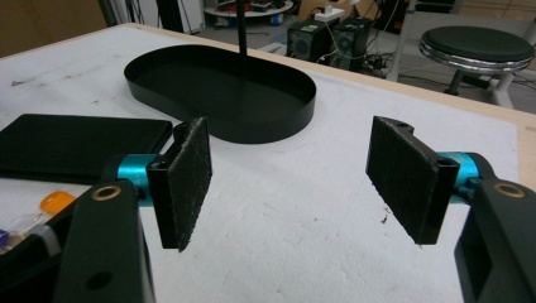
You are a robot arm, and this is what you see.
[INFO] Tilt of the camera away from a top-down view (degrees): 50
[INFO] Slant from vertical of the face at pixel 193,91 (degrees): 89
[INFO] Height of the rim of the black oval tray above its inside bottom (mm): 28
